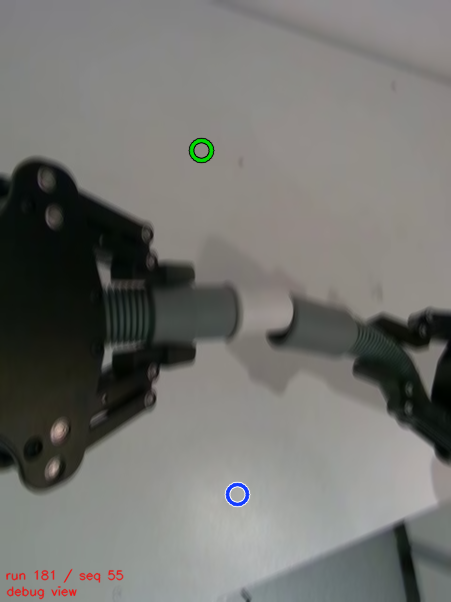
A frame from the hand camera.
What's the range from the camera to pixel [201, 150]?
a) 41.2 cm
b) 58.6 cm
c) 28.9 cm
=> c
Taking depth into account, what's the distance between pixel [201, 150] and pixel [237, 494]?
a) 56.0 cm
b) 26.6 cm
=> b
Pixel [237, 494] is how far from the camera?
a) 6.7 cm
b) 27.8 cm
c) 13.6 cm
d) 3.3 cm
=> b
